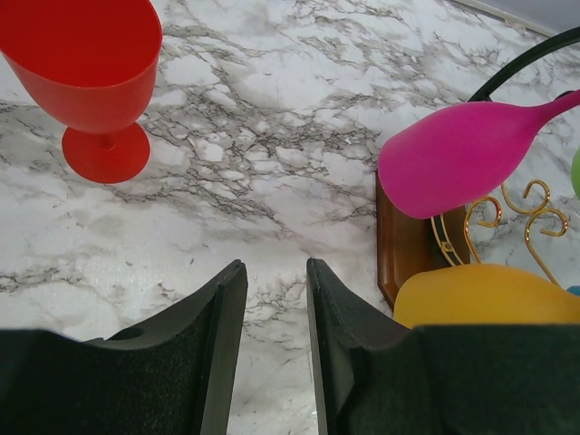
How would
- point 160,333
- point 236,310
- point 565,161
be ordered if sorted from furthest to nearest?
point 565,161 → point 236,310 → point 160,333

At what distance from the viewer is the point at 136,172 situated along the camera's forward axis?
341 millimetres

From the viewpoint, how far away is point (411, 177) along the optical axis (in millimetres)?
285

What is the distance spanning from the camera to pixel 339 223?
1.352 feet

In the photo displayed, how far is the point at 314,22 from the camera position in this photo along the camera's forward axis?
48.0cm

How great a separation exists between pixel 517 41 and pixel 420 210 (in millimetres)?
575

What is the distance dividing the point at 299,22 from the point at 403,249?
0.326 m

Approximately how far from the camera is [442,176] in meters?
0.266

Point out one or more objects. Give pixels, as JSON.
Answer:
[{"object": "pink glass", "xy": [453, 159]}, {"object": "upright red glass", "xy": [86, 63]}]

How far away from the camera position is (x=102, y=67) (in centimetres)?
23.3

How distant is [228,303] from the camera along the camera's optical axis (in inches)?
4.09

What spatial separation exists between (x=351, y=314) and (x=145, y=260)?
283 mm

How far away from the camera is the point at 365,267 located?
1.346ft

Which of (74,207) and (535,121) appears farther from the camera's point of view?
(74,207)

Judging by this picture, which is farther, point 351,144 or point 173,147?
point 351,144

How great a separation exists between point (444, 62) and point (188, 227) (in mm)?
482

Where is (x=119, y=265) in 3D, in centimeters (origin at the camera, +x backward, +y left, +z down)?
(-31.6, 15.6, 3.9)

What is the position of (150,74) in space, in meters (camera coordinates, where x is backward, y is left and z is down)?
(-0.208, 0.084, -0.087)
